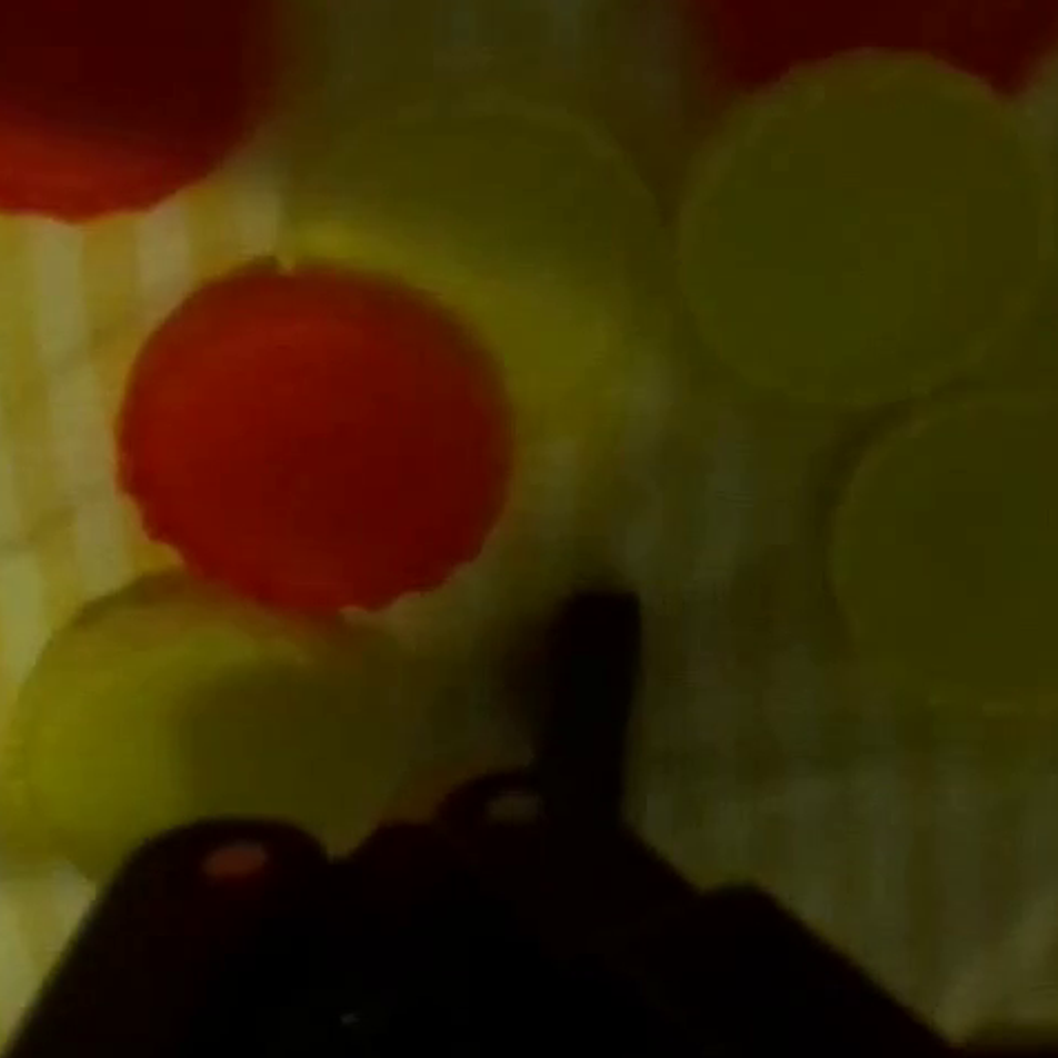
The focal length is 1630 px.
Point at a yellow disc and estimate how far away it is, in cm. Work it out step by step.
Pixel: (861, 218)
Endpoints: (679, 231), (1045, 231)
Apparent size = 1045 − 679 = 366 px
Actual size ≈ 3.0 cm
Distance = focal length × actual size / apparent size = 1630 × 3.0 / 366 = 13.4 cm
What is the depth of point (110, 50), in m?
0.116
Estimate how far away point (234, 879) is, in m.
0.109
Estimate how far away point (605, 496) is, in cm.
13.9
